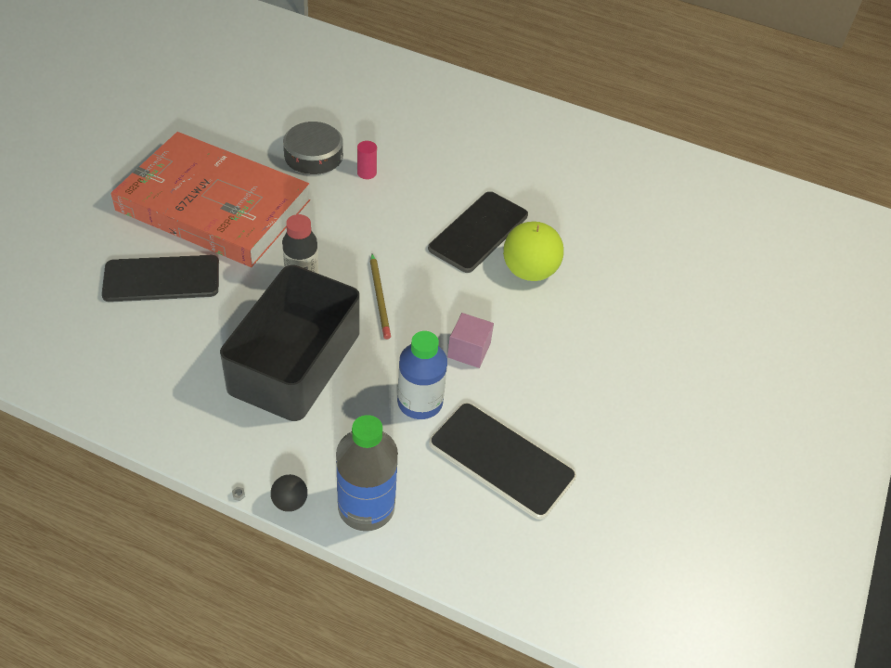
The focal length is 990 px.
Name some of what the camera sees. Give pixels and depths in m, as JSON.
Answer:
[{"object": "cylinder", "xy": [367, 160], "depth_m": 1.394}, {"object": "book", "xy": [212, 198], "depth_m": 1.330}]

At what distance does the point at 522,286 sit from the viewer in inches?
51.51

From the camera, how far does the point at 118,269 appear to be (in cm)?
126.9

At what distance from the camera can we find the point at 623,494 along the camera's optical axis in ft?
3.66

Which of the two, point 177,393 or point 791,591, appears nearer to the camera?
point 791,591

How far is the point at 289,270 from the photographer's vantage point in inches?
47.70

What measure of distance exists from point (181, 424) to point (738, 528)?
2.090 ft

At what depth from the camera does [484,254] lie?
1.33 metres

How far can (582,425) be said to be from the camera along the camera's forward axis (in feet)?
3.84

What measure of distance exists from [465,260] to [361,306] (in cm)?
15.7

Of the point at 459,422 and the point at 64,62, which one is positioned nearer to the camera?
the point at 459,422

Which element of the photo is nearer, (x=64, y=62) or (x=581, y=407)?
(x=581, y=407)

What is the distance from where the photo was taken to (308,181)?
1.41m

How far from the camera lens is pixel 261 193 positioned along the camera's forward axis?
134.2 cm

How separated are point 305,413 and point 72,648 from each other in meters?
0.76

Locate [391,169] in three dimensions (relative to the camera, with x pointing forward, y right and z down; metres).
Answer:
(1.439, -0.079, -0.239)

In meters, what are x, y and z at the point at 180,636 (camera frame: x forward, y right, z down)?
(1.628, -0.435, 0.498)

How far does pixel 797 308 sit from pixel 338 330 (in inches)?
24.20
